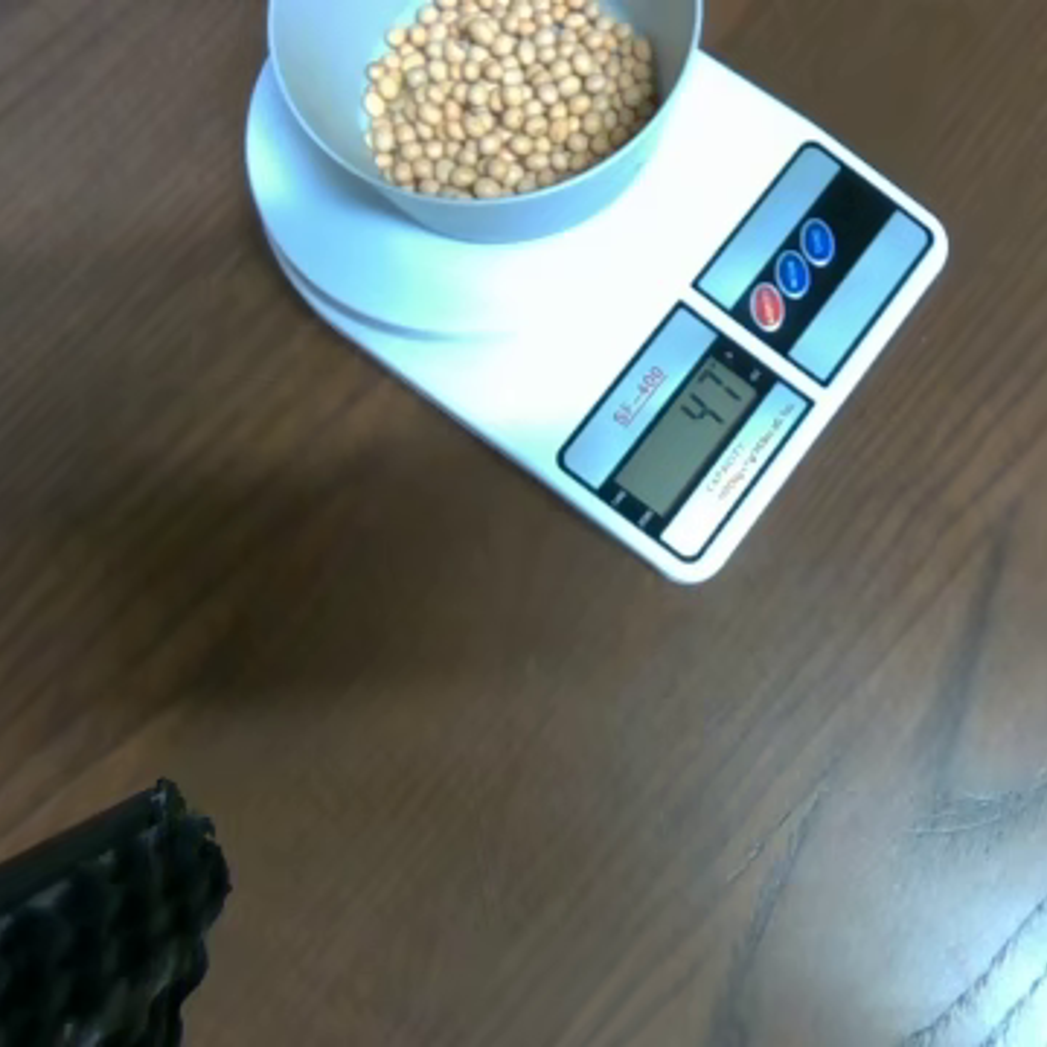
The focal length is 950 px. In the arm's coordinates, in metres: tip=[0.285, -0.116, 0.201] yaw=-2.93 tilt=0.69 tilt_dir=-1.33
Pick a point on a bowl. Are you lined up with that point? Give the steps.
Bowl: pixel (324, 97)
Going straight down, the gripper lands at: (669, 782)
Offset right in the picture ≈ -0.101 m
Offset up in the picture ≈ 0.191 m
Picture right, in the arm's axes = (cos(yaw), sin(yaw)) = (cos(-2.93), sin(-2.93)) = (-0.978, -0.210)
Picture up, in the arm's axes = (-sin(yaw), cos(yaw)) = (0.210, -0.978)
Move = offset right × picture right + offset up × picture up = -0.101 × (-0.978, -0.210) + 0.191 × (0.210, -0.978) = (0.139, -0.166) m
New position = tip + move = (0.285, -0.116) + (0.139, -0.166) = (0.424, -0.282) m
Distance to move = √(0.139² + (-0.166)²) = 0.217 m
Lined up (within 0.02 m)? 0.217 ≥ 0.02, so no
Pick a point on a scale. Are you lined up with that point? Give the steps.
Scale: pixel (751, 373)
Going straight down, the gripper lands at: (669, 782)
Offset right in the picture ≈ 0.026 m
Offset up in the picture ≈ 0.128 m
Picture right, in the arm's axes = (cos(yaw), sin(yaw)) = (cos(-2.93), sin(-2.93)) = (-0.978, -0.210)
Picture up, in the arm's axes = (-sin(yaw), cos(yaw)) = (0.210, -0.978)
Move = offset right × picture right + offset up × picture up = 0.026 × (-0.978, -0.210) + 0.128 × (0.210, -0.978) = (0.001, -0.131) m
New position = tip + move = (0.285, -0.116) + (0.001, -0.131) = (0.286, -0.247) m
Distance to move = √(0.001² + (-0.131)²) = 0.131 m
Lined up (within 0.02 m)? 0.131 ≥ 0.02, so no
